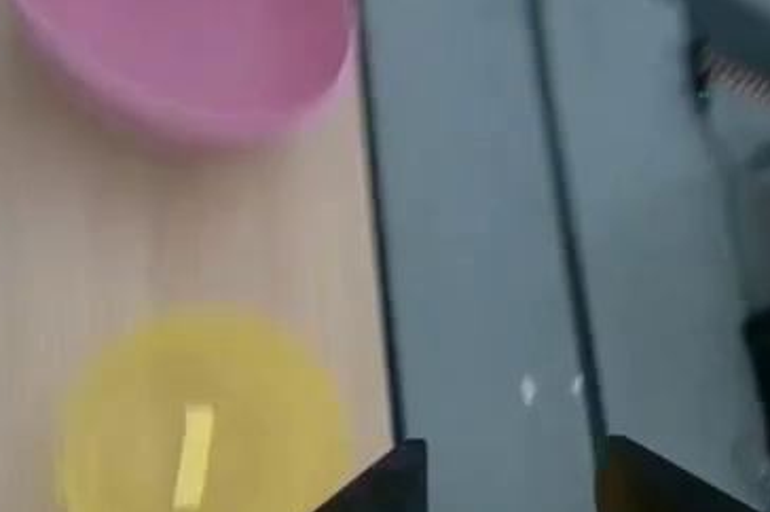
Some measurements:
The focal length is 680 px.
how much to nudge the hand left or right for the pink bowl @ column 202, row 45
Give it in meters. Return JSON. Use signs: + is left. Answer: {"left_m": 0.133}
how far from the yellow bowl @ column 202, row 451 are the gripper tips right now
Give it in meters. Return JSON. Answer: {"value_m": 0.239}
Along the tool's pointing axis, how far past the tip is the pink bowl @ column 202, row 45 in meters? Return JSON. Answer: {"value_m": 0.278}
